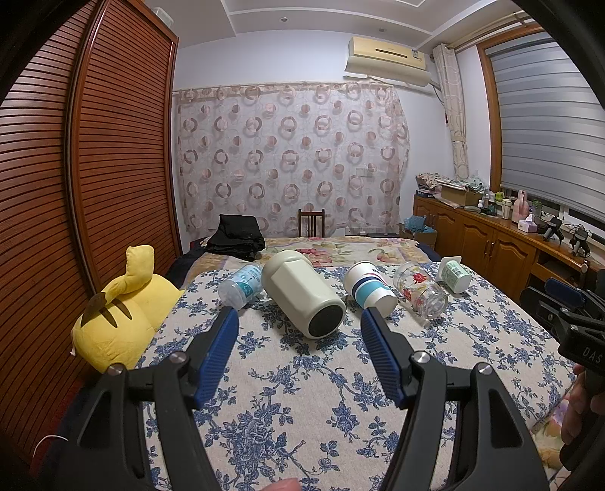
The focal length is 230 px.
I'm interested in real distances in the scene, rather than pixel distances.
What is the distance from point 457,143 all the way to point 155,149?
7.808 ft

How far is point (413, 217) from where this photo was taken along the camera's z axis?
198.6 centimetres

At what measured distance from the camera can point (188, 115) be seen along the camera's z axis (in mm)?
1757

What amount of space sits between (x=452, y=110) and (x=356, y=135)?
1.027 metres

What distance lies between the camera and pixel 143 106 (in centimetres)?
74.3

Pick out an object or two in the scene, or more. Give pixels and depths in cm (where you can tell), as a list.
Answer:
- wooden wardrobe [76, 189]
- small green cup [456, 275]: 38.2 cm
- small water bottle [242, 288]
- big cream flask [303, 298]: 29.2 cm
- yellow plush toy [125, 314]: 46.6 cm
- chair [311, 223]: 219.9 cm

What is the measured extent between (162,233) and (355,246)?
3.687 feet

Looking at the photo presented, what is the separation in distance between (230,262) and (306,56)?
2.036 meters

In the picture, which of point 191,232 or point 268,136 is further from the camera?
point 191,232

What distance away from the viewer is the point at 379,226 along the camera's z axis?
7.293ft

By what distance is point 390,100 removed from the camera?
179.6 centimetres

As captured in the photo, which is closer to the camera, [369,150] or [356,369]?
[356,369]

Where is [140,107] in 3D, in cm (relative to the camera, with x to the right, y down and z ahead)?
(-73.7, -65.6, 71.7)

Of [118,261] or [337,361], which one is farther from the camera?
[118,261]

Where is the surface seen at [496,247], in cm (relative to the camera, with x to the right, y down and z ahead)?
(126.3, -2.5, 110.8)

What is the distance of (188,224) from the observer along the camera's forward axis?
84.08 inches

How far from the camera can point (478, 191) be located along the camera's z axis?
142.7 cm

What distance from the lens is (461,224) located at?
4.855ft
